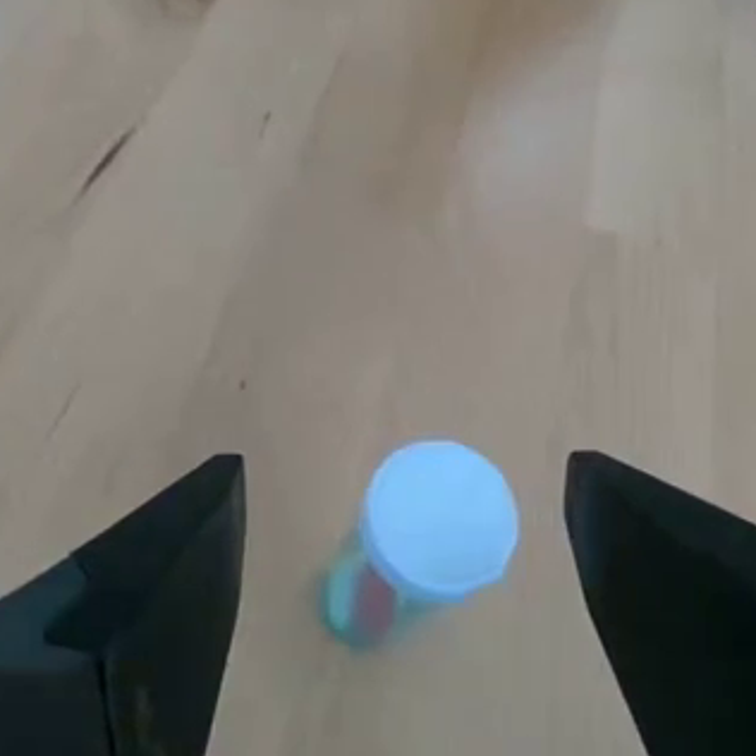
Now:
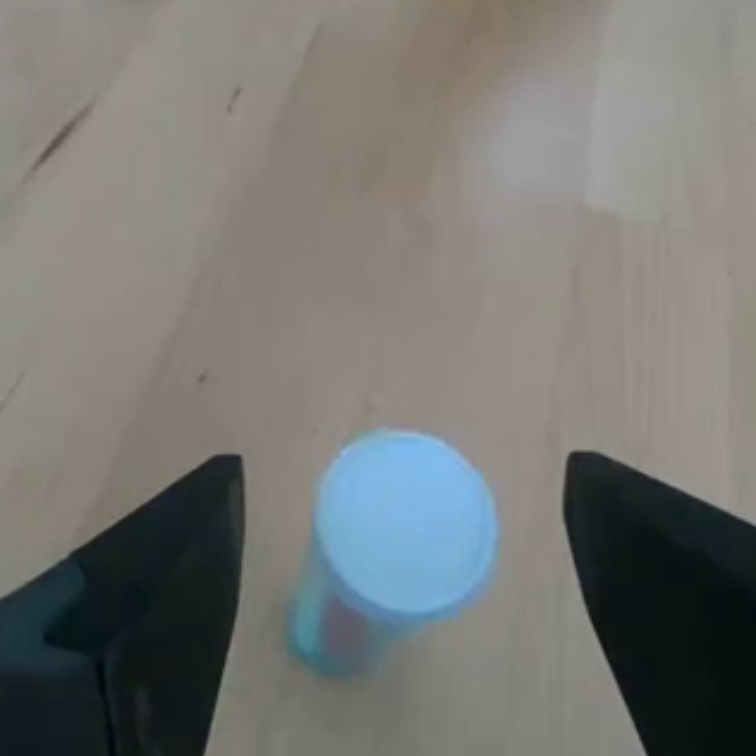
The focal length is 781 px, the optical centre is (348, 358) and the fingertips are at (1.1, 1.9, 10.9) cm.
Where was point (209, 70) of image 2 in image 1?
[242, 94]
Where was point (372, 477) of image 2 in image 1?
[414, 481]
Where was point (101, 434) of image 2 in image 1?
[152, 434]
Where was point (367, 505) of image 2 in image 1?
[410, 505]
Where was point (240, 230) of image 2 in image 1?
[273, 246]
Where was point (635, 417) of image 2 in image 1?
[627, 421]
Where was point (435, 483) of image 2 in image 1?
[468, 486]
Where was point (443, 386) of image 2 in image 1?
[458, 391]
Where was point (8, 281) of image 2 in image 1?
[66, 292]
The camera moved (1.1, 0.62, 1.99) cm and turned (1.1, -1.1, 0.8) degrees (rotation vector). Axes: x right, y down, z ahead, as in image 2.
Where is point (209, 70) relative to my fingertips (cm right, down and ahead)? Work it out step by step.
Same point in image 1: (242, 94)
Lens distortion: small
Corrected for the turn = (242, 94) rotated by (-1.1, 1.1, -0.8) degrees = (254, 113)
Parallax in x = 254 - 209 = 45 px
Pixels from centre = 254 - 348 = -94 px
Depth = (focal length * move right - pixels from centre * move ahead) / parallax = (781 * 1.1 - (-94) * 1.99) / 45 = (859.1 - (-187.06)) / 45 = 1046.16 / 45 = 23.2 cm
Right of the camera = (x - centre x) * depth / focal length = (209 - 348) * 23.2 / 781 = -4.1 cm
Down from the camera = (y - centre y) * depth / focal length = (70 - 358) * 23.2 / 781 = -8.6 cm
From the fingertips = (right, down, depth) - fingertips = (-4.1, -8.6, 23.2) - (1.1, 1.9, 10.9) = (-5.2, -10.5, 12.3) cm
Between the fingers? no
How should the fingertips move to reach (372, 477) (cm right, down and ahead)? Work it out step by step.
Same point in image 1: (414, 481)
Lens distortion: small
Corrected for the turn = (414, 481) rotated by (-1.1, 1.1, -0.8) degrees = (431, 496)
Parallax in x = 431 - 372 = 59 px
Pixels from centre = 431 - 348 = 83 px
Depth = (focal length * move right - pixels from centre * move ahead) / parallax = (781 * 1.1 - 83 * 1.99) / 59 = (859.1 - 165.17) / 59 = 693.93 / 59 = 11.8 cm
Right of the camera = (x - centre x) * depth / focal length = (372 - 348) * 11.8 / 781 = 0.4 cm
Down from the camera = (y - centre y) * depth / focal length = (477 - 358) * 11.8 / 781 = 1.8 cm
From the fingertips = (right, down, depth) - fingertips = (0.4, 1.8, 11.8) - (1.1, 1.9, 10.9) = (-0.7, -0.1, 0.9) cm
Between the fingers? maybe
